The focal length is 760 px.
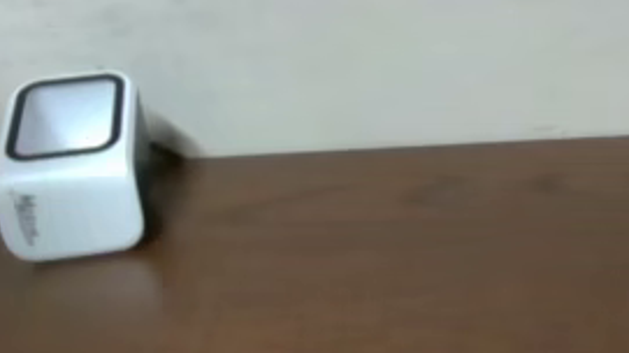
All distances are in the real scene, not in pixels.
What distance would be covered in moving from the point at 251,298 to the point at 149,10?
0.258 m

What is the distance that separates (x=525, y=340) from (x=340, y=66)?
0.951ft

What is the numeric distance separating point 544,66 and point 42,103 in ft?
1.176

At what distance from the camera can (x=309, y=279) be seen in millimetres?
447

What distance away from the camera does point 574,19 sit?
0.551 meters

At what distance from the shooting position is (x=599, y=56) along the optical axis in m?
0.559

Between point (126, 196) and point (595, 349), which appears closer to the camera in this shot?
point (595, 349)

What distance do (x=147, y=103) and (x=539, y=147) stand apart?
0.309 meters

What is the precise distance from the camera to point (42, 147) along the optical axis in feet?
1.675

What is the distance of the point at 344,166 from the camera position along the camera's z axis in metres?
0.589

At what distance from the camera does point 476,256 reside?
17.57 inches

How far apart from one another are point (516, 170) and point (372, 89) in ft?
0.423

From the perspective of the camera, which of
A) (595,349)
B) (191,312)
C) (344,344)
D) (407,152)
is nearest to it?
(595,349)

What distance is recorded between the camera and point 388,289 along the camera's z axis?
42.7 cm

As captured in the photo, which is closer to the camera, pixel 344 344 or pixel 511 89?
pixel 344 344

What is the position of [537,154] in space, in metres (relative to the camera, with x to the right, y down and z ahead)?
(0.171, -0.017, 0.565)

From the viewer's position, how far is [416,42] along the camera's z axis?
57.3 centimetres

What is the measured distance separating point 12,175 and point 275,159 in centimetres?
20.3

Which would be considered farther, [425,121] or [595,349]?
[425,121]

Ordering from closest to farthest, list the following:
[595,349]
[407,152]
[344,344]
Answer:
[595,349], [344,344], [407,152]

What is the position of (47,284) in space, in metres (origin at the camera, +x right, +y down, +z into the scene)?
(-0.162, 0.068, 0.483)

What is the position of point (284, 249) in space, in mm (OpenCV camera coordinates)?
(-18, 47, 483)

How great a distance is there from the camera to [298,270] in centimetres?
45.7
